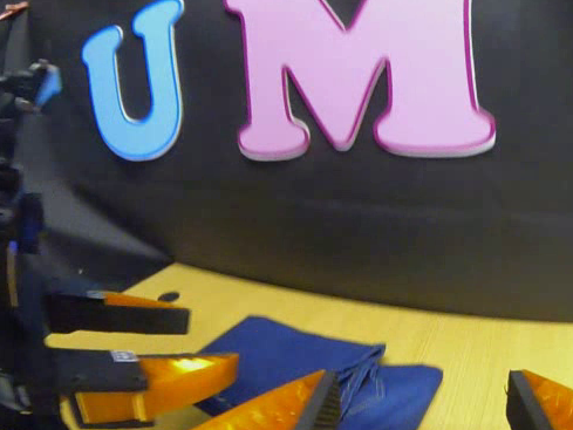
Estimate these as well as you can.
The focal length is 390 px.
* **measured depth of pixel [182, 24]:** 55.1 cm
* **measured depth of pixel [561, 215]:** 37.9 cm
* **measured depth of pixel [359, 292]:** 64.4 cm
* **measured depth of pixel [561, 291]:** 43.1 cm
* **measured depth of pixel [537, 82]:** 32.1 cm
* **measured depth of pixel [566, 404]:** 8.3 cm
